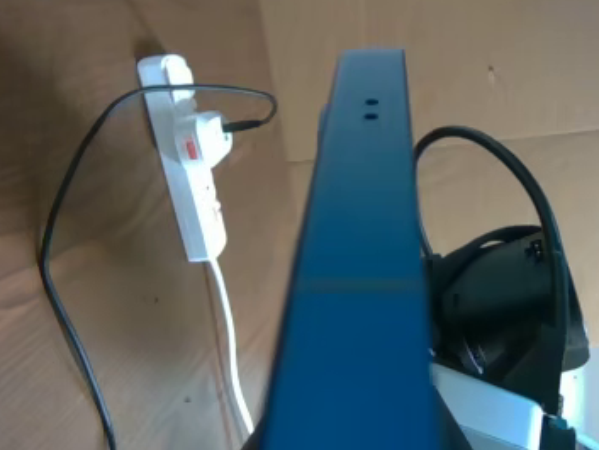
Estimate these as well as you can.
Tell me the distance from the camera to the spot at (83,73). 460 mm.
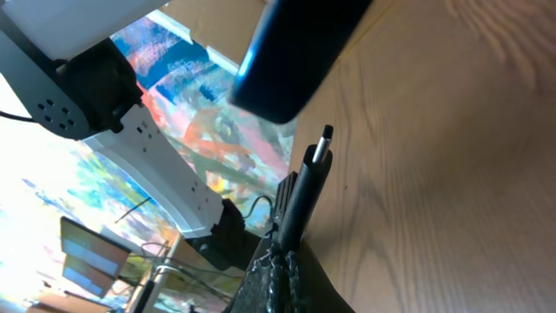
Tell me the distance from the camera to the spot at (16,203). 1671 mm.
